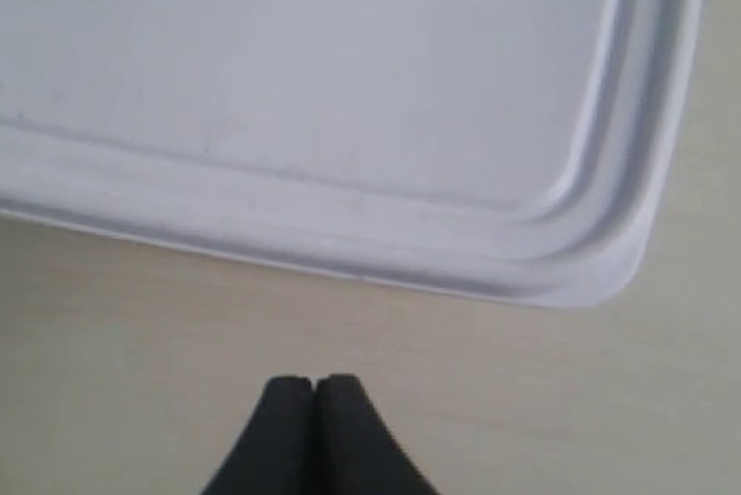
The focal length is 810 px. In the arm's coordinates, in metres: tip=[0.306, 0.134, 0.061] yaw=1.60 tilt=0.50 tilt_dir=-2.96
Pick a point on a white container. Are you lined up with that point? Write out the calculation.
White container: pixel (393, 64)
Where the gripper would land: (333, 385)
Error right in the image ≈ 0.013 m
Error up in the image ≈ 0.067 m
Image right, in the arm's axes = (cos(yaw), sin(yaw)) = (cos(1.60), sin(1.60)) = (-0.029, 1.000)
Image up, in the arm's axes = (-sin(yaw), cos(yaw)) = (-1.000, -0.029)
Move = error right · image right + error up · image up = 0.013 · (-0.029, 1.000) + 0.067 · (-1.000, -0.029) = (-0.067, 0.011) m
Goal = tip + move = (0.306, 0.134) + (-0.067, 0.011) = (0.239, 0.145) m
Distance to move = √((-0.067)² + 0.011²) = 0.068 m
Lined up (within 0.02 m)? 0.068 ≥ 0.02, so no
